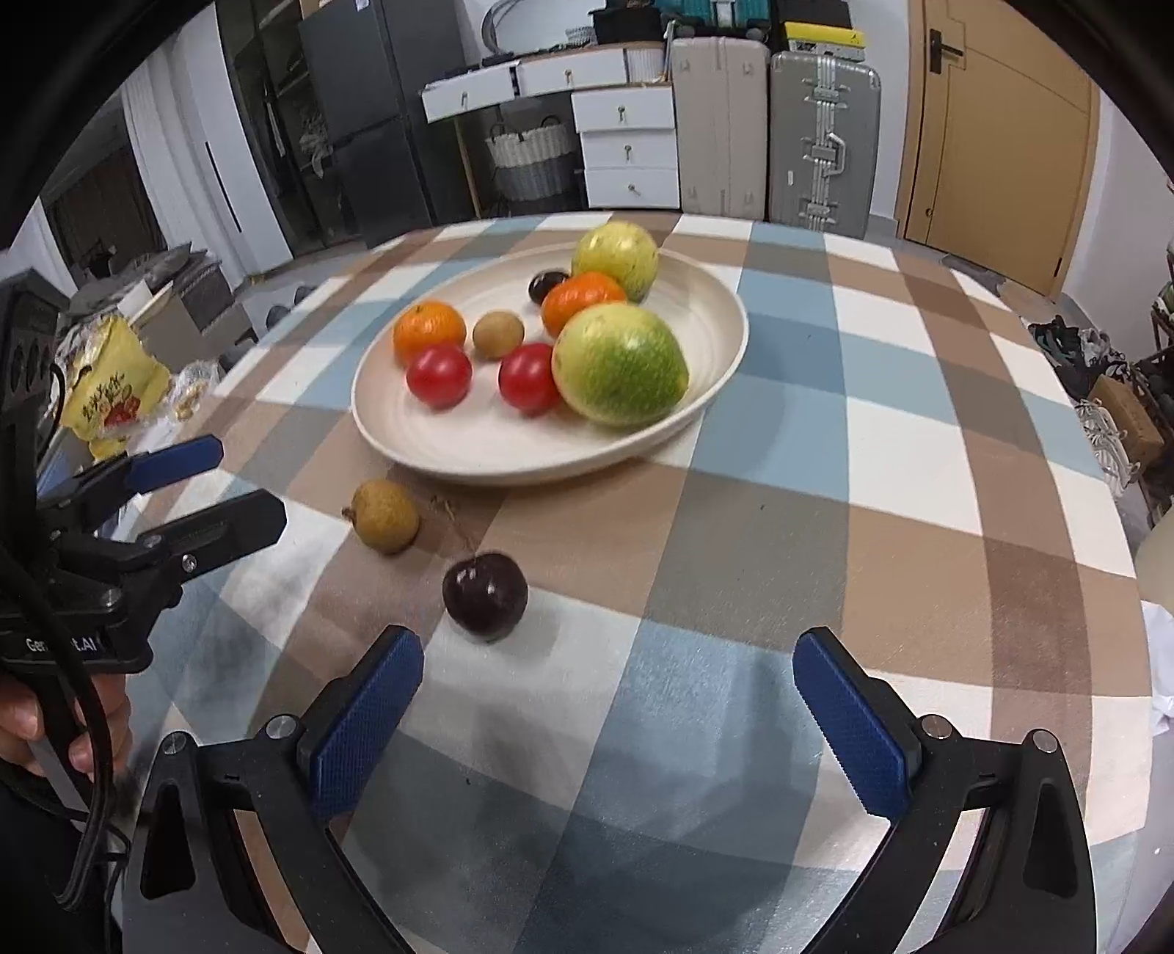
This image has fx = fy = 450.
Measured across, the dark cherry comes to 0.030 m.
Between the brown-yellow fruit at (385, 516) and the cream plate at (453, 447), the distance is 0.060 m.
